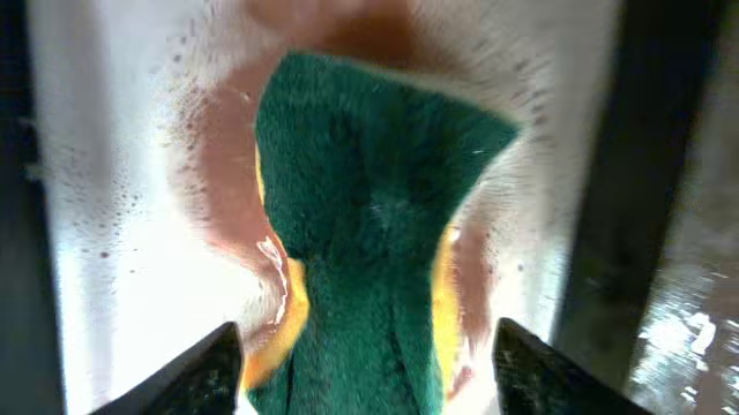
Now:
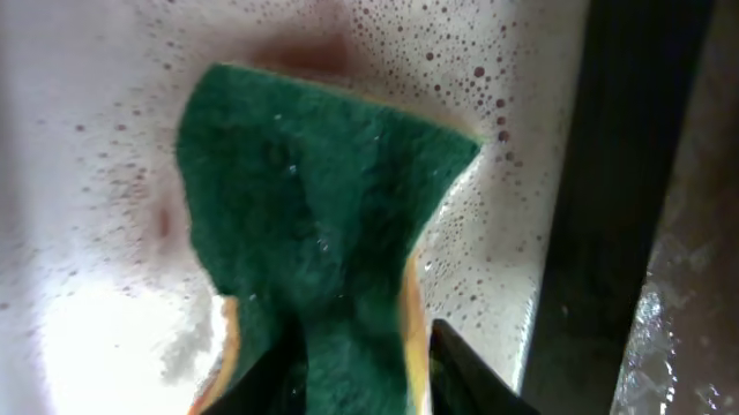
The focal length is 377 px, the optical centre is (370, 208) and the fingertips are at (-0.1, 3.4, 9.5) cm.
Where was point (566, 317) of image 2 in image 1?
[591, 284]
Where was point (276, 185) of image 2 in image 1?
[340, 156]
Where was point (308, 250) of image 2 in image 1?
[364, 216]
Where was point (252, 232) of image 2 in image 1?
[321, 197]
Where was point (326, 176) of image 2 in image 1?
[382, 151]
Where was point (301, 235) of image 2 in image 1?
[360, 202]
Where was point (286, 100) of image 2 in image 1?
[351, 82]
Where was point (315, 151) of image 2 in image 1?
[374, 128]
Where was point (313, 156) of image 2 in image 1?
[372, 132]
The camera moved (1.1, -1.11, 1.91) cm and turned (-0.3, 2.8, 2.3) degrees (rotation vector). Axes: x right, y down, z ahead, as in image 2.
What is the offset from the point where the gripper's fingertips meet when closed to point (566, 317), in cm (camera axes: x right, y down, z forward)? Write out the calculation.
In image 1: (591, 284)
Lens distortion: small
With the camera's turn undone = (591, 284) rotated by (0.3, -2.8, -2.3) degrees = (569, 272)
Disparity in y = 272 - 317 = -45 px
Pixels from centre = 272 - 208 = 64 px
Depth = (focal length · move down - pixels from centre · move ahead) / disparity = (377 · (-1.11) - 64 · 1.91) / (-45) = (-418.47 - 122.24) / (-45) = -540.71 / (-45) = 12.0 cm
Right of the camera = (x - centre x) · depth / focal length = (566 - 370) · 12.0 / 377 = 6.2 cm
Down from the camera = (y - centre y) · depth / focal length = (317 - 208) · 12.0 / 377 = 3.5 cm
Offset = (right, down, depth) - fingertips = (6.2, 3.5, 12.0) - (-0.1, 3.4, 9.5) = (6.3, 0.1, 2.5) cm
Between the fingers? no
